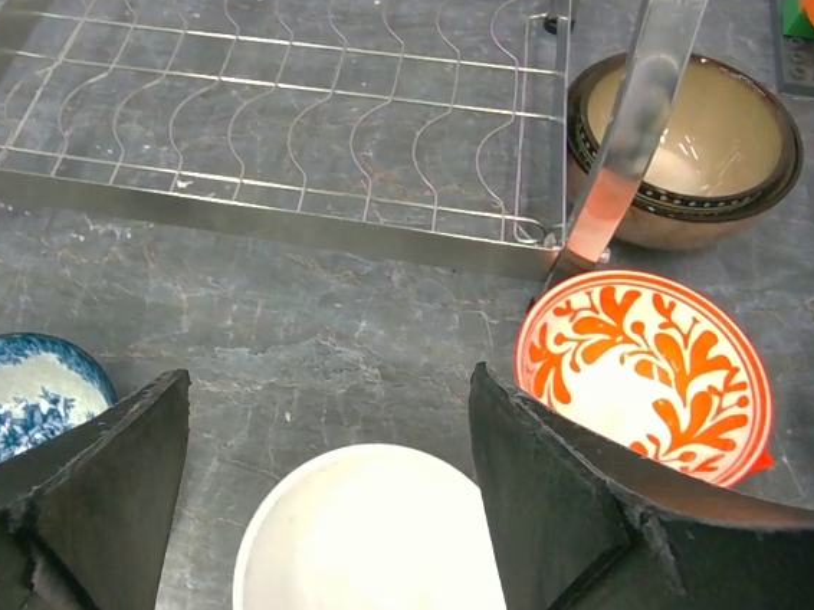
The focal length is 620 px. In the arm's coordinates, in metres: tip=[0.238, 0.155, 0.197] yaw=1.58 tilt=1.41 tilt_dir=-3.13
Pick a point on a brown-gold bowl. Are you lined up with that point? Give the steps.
Brown-gold bowl: pixel (725, 158)
Going straight down, the gripper lands at: (344, 512)
Error right in the image ≈ 0.224 m
Error up in the image ≈ 0.195 m
Image right, in the arm's axes = (cos(yaw), sin(yaw)) = (cos(1.58), sin(1.58)) = (-0.009, 1.000)
Image up, in the arm's axes = (-sin(yaw), cos(yaw)) = (-1.000, -0.009)
Move = error right * image right + error up * image up = 0.224 * (-0.009, 1.000) + 0.195 * (-1.000, -0.009) = (-0.197, 0.222) m
Target = tip + move = (0.238, 0.155) + (-0.197, 0.222) = (0.041, 0.377) m
Distance to move = sqrt((-0.197)^2 + 0.222^2) = 0.297 m
Lined up (within 0.02 m)? 0.297 >= 0.02, so no
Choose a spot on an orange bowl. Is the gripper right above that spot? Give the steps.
Orange bowl: pixel (636, 360)
Going straight down, the gripper lands at: (344, 512)
Error right in the image ≈ 0.155 m
Error up in the image ≈ 0.081 m
Image right, in the arm's axes = (cos(yaw), sin(yaw)) = (cos(1.58), sin(1.58)) = (-0.009, 1.000)
Image up, in the arm's axes = (-sin(yaw), cos(yaw)) = (-1.000, -0.009)
Move = error right * image right + error up * image up = 0.155 * (-0.009, 1.000) + 0.081 * (-1.000, -0.009) = (-0.082, 0.154) m
Target = tip + move = (0.238, 0.155) + (-0.082, 0.154) = (0.156, 0.309) m
Distance to move = sqrt((-0.082)^2 + 0.154^2) = 0.174 m
Lined up (within 0.02 m)? 0.174 >= 0.02, so no
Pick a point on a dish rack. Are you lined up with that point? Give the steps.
Dish rack: pixel (314, 105)
Going straight down, the gripper lands at: (344, 512)
Error right in the image ≈ -0.020 m
Error up in the image ≈ 0.298 m
Image right, in the arm's axes = (cos(yaw), sin(yaw)) = (cos(1.58), sin(1.58)) = (-0.009, 1.000)
Image up, in the arm's axes = (-sin(yaw), cos(yaw)) = (-1.000, -0.009)
Move = error right * image right + error up * image up = -0.020 * (-0.009, 1.000) + 0.298 * (-1.000, -0.009) = (-0.298, -0.023) m
Target = tip + move = (0.238, 0.155) + (-0.298, -0.023) = (-0.060, 0.132) m
Distance to move = sqrt((-0.298)^2 + (-0.023)^2) = 0.299 m
Lined up (within 0.02 m)? 0.299 >= 0.02, so no
